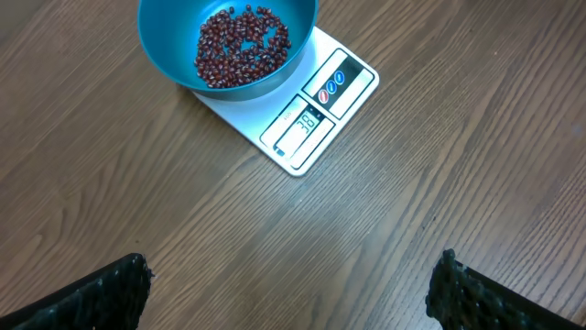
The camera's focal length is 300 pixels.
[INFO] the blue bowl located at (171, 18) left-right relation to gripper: left
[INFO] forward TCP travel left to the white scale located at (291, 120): 25 cm
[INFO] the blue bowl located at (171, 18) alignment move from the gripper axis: left 13 cm / up 7 cm
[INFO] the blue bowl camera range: 31 cm
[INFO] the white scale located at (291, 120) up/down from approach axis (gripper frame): down 3 cm
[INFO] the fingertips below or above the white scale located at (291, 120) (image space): below
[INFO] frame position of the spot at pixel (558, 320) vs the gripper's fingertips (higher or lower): lower
